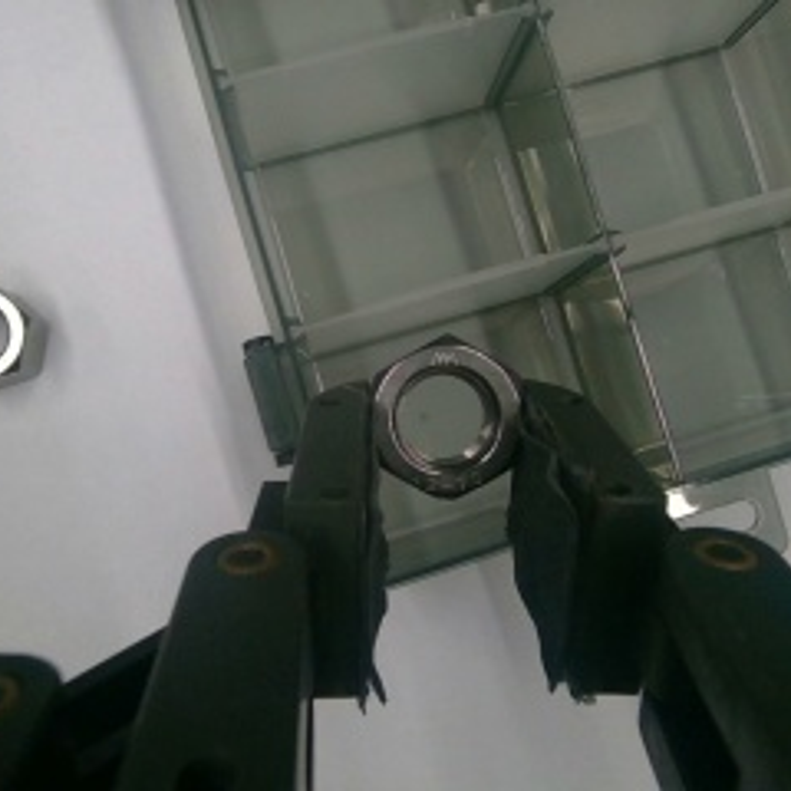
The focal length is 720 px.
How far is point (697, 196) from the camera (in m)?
0.181
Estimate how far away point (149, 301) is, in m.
0.171
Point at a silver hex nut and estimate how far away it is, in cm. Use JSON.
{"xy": [446, 476], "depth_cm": 9.2}
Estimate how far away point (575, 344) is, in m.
0.173
